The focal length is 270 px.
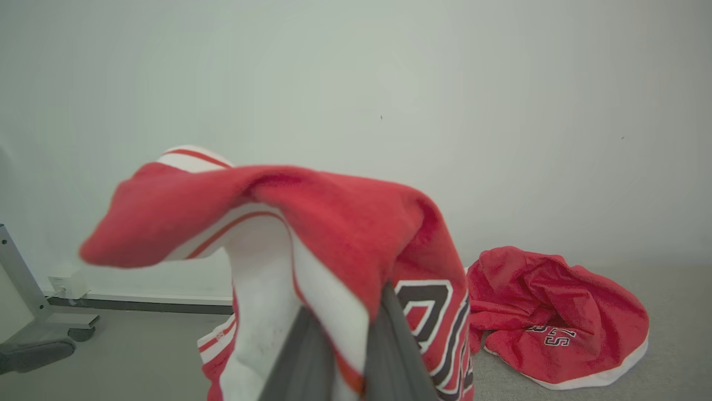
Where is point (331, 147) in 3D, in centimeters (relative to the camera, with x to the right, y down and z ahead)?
(-5.4, -17.7, 64.2)

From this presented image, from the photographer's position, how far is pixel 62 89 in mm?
618

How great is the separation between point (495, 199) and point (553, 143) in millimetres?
173

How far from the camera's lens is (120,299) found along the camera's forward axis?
87.4cm

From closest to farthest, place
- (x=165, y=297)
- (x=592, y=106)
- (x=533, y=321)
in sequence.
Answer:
(x=533, y=321) < (x=592, y=106) < (x=165, y=297)

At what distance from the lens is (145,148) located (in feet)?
2.200

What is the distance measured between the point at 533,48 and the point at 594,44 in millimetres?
126

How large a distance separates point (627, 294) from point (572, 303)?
2.09 inches

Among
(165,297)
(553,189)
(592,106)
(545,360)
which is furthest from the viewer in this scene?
(165,297)

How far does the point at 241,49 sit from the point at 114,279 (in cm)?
82.7

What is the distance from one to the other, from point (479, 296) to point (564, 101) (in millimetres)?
497

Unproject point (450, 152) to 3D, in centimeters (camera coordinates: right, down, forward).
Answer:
(22.4, -16.1, 62.8)

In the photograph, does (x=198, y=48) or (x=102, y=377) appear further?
(x=102, y=377)

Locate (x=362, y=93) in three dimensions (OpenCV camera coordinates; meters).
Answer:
(0.018, -0.280, 0.589)

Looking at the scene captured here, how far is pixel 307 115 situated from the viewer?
0.615 m

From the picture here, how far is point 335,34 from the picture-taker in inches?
21.46

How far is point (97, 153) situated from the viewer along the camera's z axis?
0.684 m

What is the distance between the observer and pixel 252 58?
0.574 m

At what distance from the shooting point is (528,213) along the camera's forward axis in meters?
0.676

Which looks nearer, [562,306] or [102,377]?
[562,306]

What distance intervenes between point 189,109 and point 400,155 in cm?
50.7

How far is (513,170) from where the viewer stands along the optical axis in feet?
2.081
